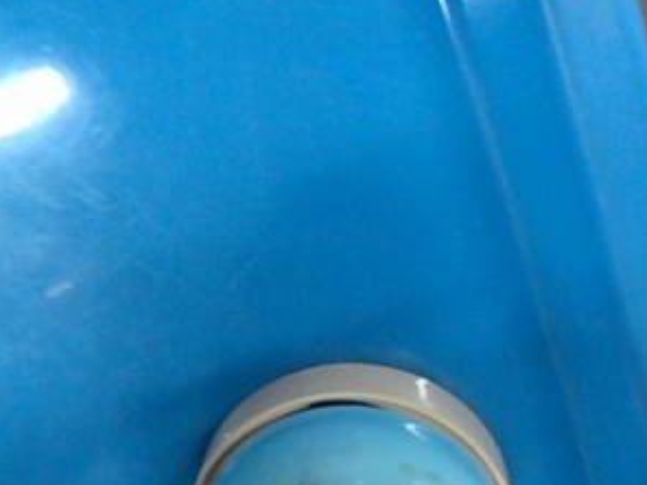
### Distance of the spot at pixel 241,261 from the lens, in centimeters? Tell me briefly.
Maybe 16.4 cm.

### In three-dimensional space, how far apart are the spot at pixel 545,398 and the spot at pixel 241,261, in centimeters? Answer in a sentence.
It comes to 6.5 cm.

### In this picture, how far from the camera is the spot at pixel 116,145, in centimeters? Tell me briefly.
Estimated at 16.0 cm.

### Let me know the depth of the spot at pixel 508,16. Measure in centimeters. Tell me briefly.
Looks like 13.2 cm.

